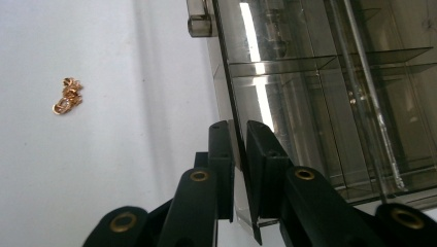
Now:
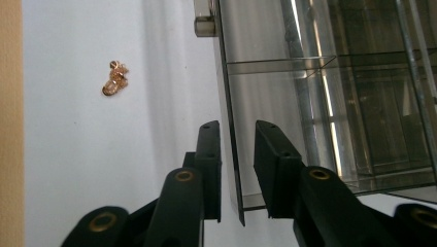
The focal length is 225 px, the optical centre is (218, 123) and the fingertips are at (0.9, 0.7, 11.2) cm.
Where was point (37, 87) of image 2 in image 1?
out of view
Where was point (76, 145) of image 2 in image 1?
[27, 167]
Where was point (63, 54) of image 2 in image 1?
[13, 73]
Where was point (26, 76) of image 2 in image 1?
out of view
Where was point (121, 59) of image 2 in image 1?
[75, 75]
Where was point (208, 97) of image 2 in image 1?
[168, 110]
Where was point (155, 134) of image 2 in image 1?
[111, 151]
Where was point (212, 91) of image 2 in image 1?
[172, 103]
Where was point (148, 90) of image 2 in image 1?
[104, 105]
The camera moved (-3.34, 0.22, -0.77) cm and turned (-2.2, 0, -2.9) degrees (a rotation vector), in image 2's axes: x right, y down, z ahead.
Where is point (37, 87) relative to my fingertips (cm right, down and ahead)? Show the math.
Same point in image 1: out of view, so can't triangulate
Depth ≈ 17.4 cm
Right of the camera = (x − centre x) × depth ÷ focal length = (37 − 218) × 17.4 ÷ 225 = -14.0 cm
Down from the camera = (y − centre y) × depth ÷ focal length = (87 − 123) × 17.4 ÷ 225 = -2.8 cm
Offset = (right, down, depth) − fingertips = (-14.0, -2.8, 17.4) − (0.9, 0.7, 11.2) = (-14.9, -3.5, 6.2) cm
Between the fingers? no
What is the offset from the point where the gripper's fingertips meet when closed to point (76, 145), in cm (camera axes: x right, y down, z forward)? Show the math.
Same point in image 1: (27, 167)
Lens distortion: small
With the camera's turn undone = (27, 167) rotated by (2.2, 0, 2.9) degrees = (26, 148)
Shift in x = 26 − 76 = -50 px
Pixels from centre = 26 − 218 = -192 px
Depth = (focal length × move right − pixels from centre × move ahead) ÷ shift = (225 × (-3.34) − (-192) × (-0.77)) ÷ (-50) = (-751.5 − 147.84) ÷ (-50) = -899.34 ÷ (-50) = 18.0 cm
Right of the camera = (x − centre x) × depth ÷ focal length = (76 − 218) × 18.0 ÷ 225 = -11.4 cm
Down from the camera = (y − centre y) × depth ÷ focal length = (145 − 123) × 18.0 ÷ 225 = 1.8 cm
Offset = (right, down, depth) − fingertips = (-11.4, 1.8, 18.0) − (0.9, 0.7, 11.2) = (-12.3, 1.1, 6.8) cm
Between the fingers? no
